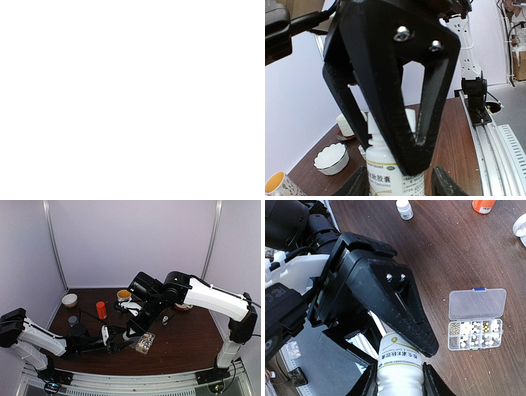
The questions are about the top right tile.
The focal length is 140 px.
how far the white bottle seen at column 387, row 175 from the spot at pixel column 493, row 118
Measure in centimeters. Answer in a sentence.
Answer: Between the white bottle seen at column 387, row 175 and the spot at pixel column 493, row 118, the distance is 45.9 centimeters.
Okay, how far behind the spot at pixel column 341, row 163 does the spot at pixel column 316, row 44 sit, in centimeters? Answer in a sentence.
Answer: The range offset of the spot at pixel column 316, row 44 beyond the spot at pixel column 341, row 163 is 35.6 centimeters.
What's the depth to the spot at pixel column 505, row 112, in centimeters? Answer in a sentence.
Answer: The depth of the spot at pixel column 505, row 112 is 38.5 centimeters.
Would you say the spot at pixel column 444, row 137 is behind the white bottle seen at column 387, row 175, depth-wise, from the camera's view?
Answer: Yes.
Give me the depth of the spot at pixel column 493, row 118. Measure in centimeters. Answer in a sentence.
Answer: The distance from the camera to the spot at pixel column 493, row 118 is 38.6 centimeters.
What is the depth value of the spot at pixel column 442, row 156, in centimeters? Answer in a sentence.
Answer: Looking through the camera, the spot at pixel column 442, row 156 is about 33.5 centimeters away.
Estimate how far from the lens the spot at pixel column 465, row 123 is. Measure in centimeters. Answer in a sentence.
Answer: Along the camera's viewing axis, the spot at pixel column 465, row 123 is 42.7 centimeters out.
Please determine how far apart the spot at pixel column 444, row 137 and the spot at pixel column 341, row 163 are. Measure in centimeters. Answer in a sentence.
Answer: distance from the spot at pixel column 444, row 137 to the spot at pixel column 341, row 163 is roughly 33.6 centimeters
